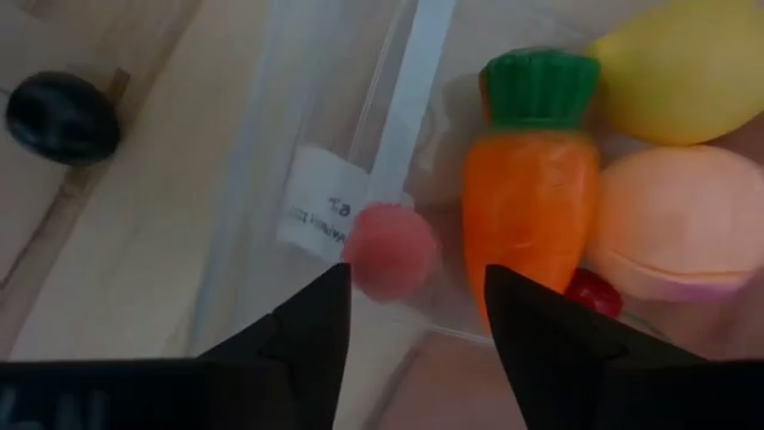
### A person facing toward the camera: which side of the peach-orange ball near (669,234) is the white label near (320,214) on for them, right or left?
right

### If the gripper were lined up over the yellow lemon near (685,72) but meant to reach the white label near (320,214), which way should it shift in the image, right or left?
left

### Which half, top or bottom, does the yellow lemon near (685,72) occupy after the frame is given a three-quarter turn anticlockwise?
bottom

